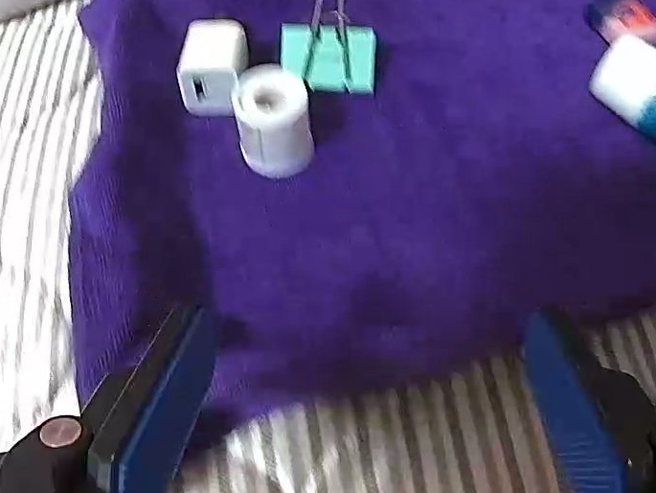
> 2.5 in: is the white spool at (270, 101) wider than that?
No
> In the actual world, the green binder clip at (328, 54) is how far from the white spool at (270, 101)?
Close to 1.8 in.
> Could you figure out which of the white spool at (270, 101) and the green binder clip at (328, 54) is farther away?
The green binder clip is farther.
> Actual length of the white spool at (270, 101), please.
Around 1.8 in, longest side.
